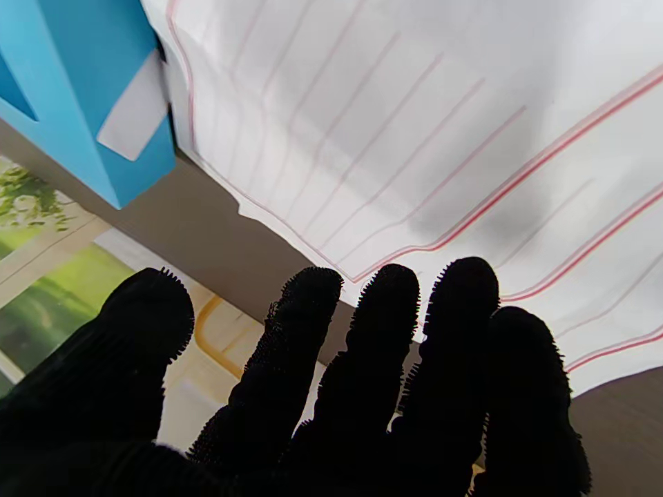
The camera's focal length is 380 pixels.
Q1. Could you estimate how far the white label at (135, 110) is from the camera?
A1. about 218 millimetres

